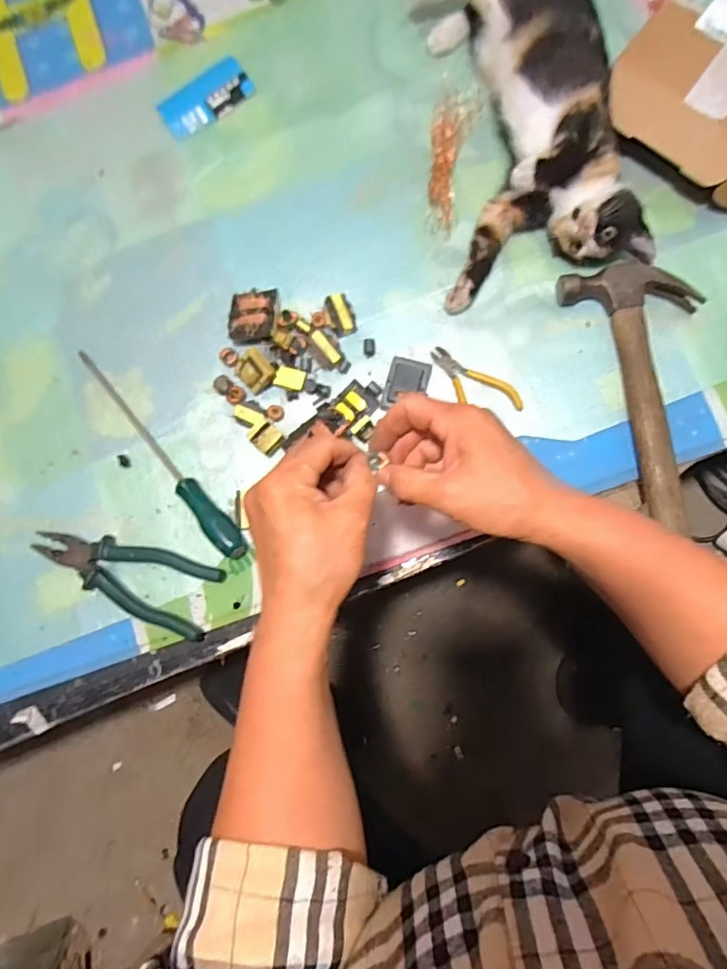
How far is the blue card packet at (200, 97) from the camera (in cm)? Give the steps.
Opposite edges: (166, 127), (245, 71)
Real size across the line of sight ≈ 11.2 cm
Size in the image = √((245 − 166)² + (127 − 71)²) = 97 px
Focal length ≈ 520 px
Depth = focal length × real size ÷ size in the image = 520 × 11.2 ÷ 97 = 60.0 cm
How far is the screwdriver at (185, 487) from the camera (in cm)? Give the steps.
Opposite edges: (78, 353), (247, 551)
Real size across the line of sight ≈ 27.3 cm
Size in the image = √((247 − 78)² + (551 − 353)²) = 260 px
Depth = focal length × real size ÷ size in the image = 520 × 27.3 ÷ 260 = 54.6 cm
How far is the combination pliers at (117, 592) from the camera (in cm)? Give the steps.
Opposite edges: (38, 532), (202, 639)
Real size across the line of sight ≈ 19.9 cm
Size in the image = √((202 − 38)² + (639 − 532)²) = 196 px
Depth = focal length × real size ÷ size in the image = 520 × 19.9 ÷ 196 = 52.8 cm
